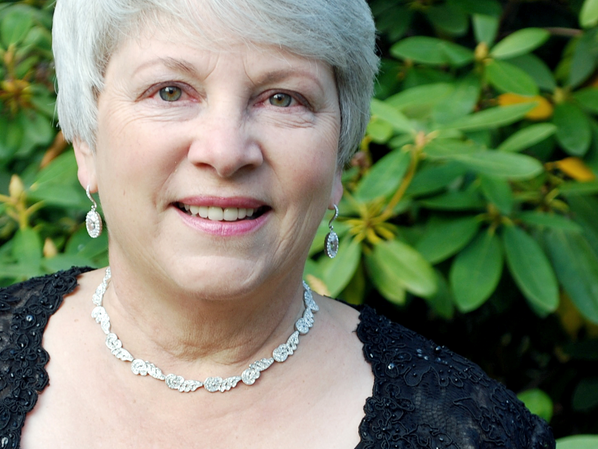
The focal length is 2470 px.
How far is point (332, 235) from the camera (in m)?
1.431
